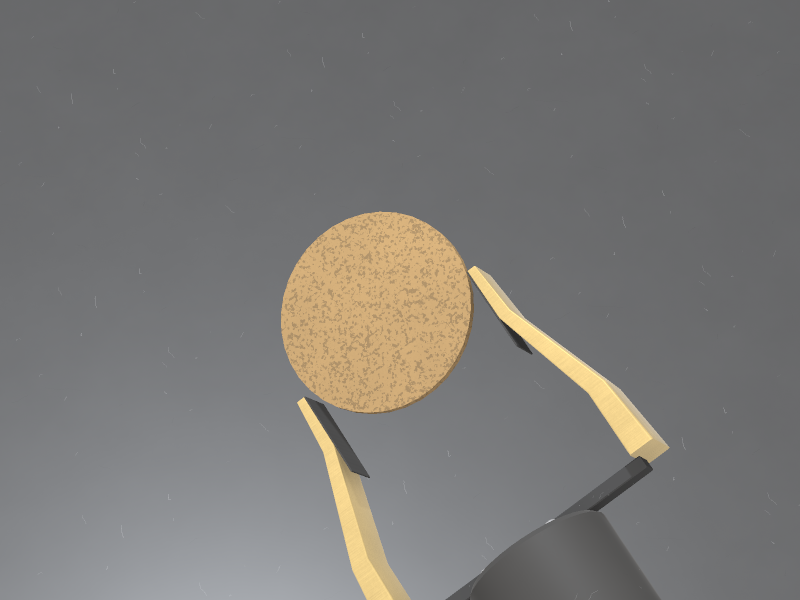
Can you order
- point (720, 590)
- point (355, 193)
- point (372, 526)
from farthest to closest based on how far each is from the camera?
point (355, 193) → point (720, 590) → point (372, 526)

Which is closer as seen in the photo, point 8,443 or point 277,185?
point 8,443

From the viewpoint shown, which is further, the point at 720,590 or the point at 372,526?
the point at 720,590

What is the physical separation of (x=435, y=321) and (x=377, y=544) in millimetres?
101

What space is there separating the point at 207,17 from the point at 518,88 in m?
0.285

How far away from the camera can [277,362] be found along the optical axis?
2.054 m

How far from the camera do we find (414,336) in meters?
1.133

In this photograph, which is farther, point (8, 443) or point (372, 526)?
point (8, 443)

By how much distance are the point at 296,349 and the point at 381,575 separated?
11.2 cm

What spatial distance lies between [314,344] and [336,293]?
0.081ft

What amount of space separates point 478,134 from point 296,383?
0.290 metres

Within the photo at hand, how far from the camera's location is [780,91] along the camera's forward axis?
219.9 centimetres

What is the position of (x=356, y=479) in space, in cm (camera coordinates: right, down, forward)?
(-1.9, 7.9, 113.7)

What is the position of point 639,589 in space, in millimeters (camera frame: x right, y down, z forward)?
(98, 119, 1062)

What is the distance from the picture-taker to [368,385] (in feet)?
3.728

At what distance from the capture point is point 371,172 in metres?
2.162

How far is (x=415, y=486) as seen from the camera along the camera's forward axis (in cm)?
198.3

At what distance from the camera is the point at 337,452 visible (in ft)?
3.700

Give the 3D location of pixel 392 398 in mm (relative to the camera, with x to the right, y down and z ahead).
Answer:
(-3, 43, 1131)

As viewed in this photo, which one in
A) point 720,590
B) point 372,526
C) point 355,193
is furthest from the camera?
point 355,193

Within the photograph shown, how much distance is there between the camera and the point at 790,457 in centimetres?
198.7

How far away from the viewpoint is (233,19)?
7.437ft

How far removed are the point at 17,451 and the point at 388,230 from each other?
3.038 ft
